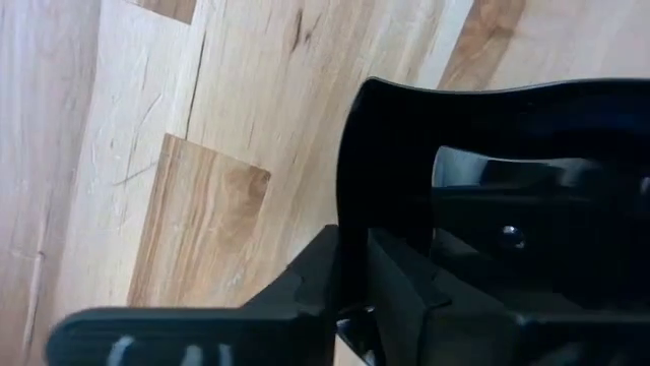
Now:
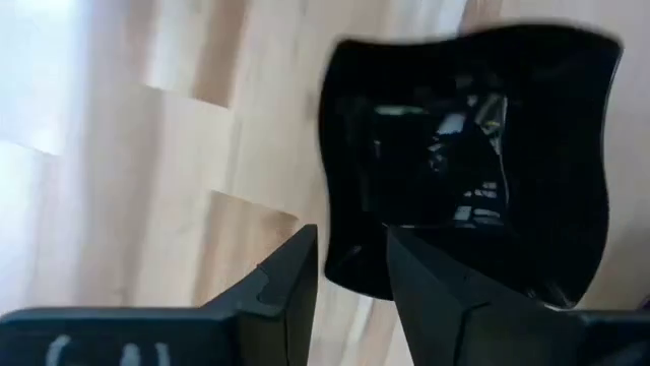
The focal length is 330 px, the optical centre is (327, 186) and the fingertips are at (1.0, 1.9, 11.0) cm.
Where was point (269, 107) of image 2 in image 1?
[243, 28]
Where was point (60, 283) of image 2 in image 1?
out of view
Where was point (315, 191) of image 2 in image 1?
[295, 143]
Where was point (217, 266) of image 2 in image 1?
[169, 228]
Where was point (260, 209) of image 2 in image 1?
[226, 162]
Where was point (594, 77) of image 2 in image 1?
out of view
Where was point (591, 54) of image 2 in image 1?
out of view
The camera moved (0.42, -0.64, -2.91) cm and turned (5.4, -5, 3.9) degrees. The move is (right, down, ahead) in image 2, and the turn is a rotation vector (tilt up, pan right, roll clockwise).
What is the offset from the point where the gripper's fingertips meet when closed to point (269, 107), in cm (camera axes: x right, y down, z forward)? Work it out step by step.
Same point in image 1: (243, 28)
Lens distortion: small
Without the rotation = (243, 28) rotated by (-5.4, 5, -3.9) degrees = (267, 72)
Shift in y = 72 - 107 = -35 px
Pixels from centre = 72 - 186 = -114 px
Depth = (focal length * move down - pixels from centre * move ahead) / shift = (330 * (-0.64) - (-114) * (-2.91)) / (-35) = (-211.2 - 331.74) / (-35) = -542.94 / (-35) = 15.5 cm
Right of the camera = (x - centre x) * depth / focal length = (269 - 327) * 15.5 / 330 = -2.7 cm
Down from the camera = (y - centre y) * depth / focal length = (107 - 186) * 15.5 / 330 = -3.7 cm
Offset = (right, down, depth) - fingertips = (-2.7, -3.7, 15.5) - (1.0, 1.9, 11.0) = (-3.7, -5.6, 4.5) cm
If I closed now, would that point be between the fingertips? no
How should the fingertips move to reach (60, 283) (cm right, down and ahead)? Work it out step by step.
Same point in image 1: out of view, so can't triangulate
Estimated depth: about 18.4 cm
Right of the camera: about -15.1 cm
Down from the camera: about 5.5 cm
Offset = (right, down, depth) - fingertips = (-15.1, 5.5, 18.4) - (1.0, 1.9, 11.0) = (-16.1, 3.6, 7.4) cm
If I closed now, would that point be between the fingertips? no
